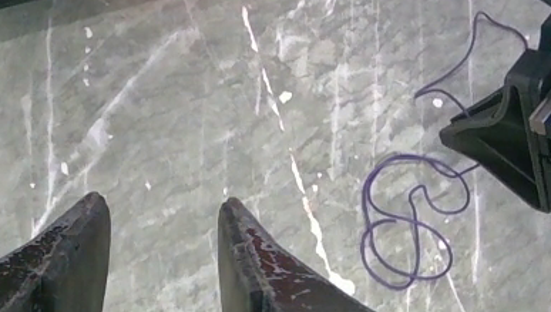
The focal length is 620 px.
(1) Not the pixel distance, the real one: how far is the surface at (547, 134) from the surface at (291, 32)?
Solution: 17.5 centimeters.
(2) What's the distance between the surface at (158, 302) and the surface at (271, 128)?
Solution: 12.6 centimeters.
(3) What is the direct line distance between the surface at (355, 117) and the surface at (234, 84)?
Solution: 8.4 centimeters.
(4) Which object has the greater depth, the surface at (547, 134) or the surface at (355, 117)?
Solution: The surface at (355, 117).
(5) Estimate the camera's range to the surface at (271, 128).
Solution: 38.9 centimeters.
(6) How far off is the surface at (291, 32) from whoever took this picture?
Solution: 40.5 centimeters.
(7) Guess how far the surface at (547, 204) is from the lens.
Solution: 34.1 centimeters.
